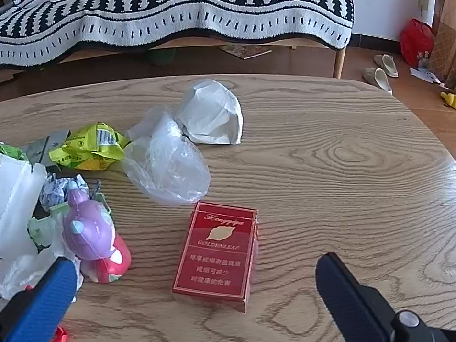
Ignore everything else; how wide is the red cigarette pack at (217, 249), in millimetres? 57
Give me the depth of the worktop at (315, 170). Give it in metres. 0.311
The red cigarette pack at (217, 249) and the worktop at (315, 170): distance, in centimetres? 15.9
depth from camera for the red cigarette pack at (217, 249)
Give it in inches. 8.8
